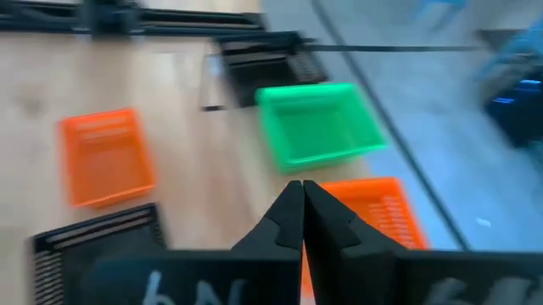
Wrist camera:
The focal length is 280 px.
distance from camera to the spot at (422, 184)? 1844 millimetres, roughly.
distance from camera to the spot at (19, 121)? 466 millimetres, roughly.
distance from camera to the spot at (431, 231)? 1664 millimetres, roughly.
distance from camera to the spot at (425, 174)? 1900 millimetres, roughly.
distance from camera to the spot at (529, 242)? 1856 millimetres, roughly.
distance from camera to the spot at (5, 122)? 460 millimetres, roughly.
